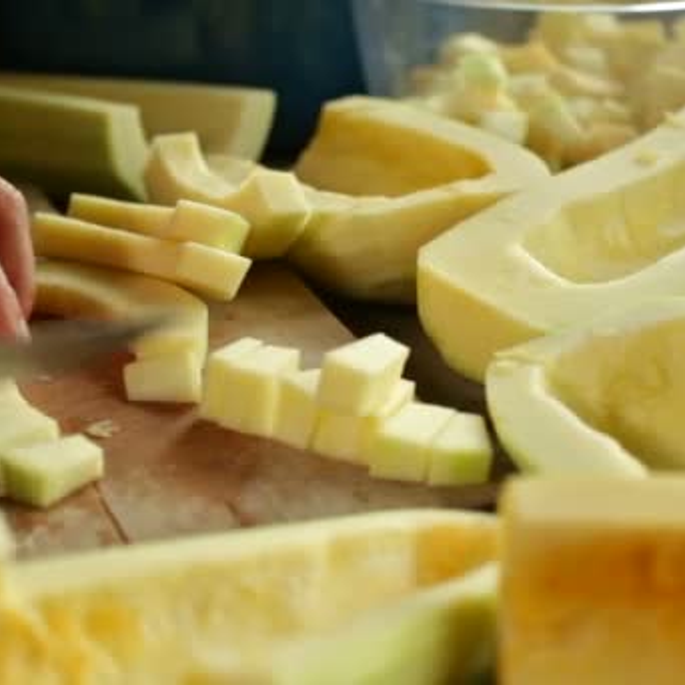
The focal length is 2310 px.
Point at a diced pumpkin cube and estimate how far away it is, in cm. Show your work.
Position in the image: (51, 469)
Edges: (5, 479), (103, 457)
Apparent size = sqrt((103 - 5)^2 + (479 - 457)^2) = 100 px
Real size ≈ 4.0 cm
Depth = focal length * real size / apparent size = 2310 * 4.0 / 100 = 92.4 cm
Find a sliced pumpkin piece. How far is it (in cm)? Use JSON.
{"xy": [659, 227], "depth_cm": 113.0}
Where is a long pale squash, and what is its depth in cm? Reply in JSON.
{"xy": [21, 131], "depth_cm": 127.3}
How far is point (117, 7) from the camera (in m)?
1.33
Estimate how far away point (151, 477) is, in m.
0.95
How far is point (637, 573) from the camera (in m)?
0.76
